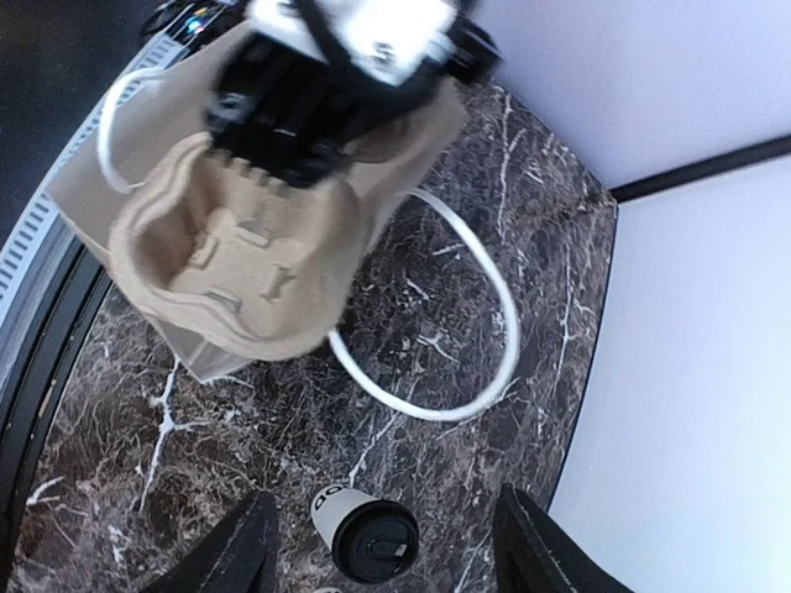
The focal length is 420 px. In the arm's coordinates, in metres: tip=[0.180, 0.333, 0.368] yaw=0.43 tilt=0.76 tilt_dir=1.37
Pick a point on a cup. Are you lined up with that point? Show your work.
Cup: pixel (355, 515)
Spot straight below the gripper: (214, 393)
Offset right in the image ≈ 0.108 m
Offset up in the image ≈ -0.106 m
Image right, in the arm's axes = (cos(yaw), sin(yaw)) = (cos(0.43), sin(0.43)) = (0.909, 0.417)
Image up, in the arm's axes = (-sin(yaw), cos(yaw)) = (-0.417, 0.909)
Move = offset right · image right + offset up · image up = 0.108 · (0.909, 0.417) + (-0.106) · (-0.417, 0.909) = (0.142, -0.051) m
Goal = tip + move = (0.180, 0.333) + (0.142, -0.051) = (0.322, 0.282) m
Distance to move = √(0.142² + (-0.051)²) = 0.151 m
Lined up (within 0.02 m)? 0.151 ≥ 0.02, so no
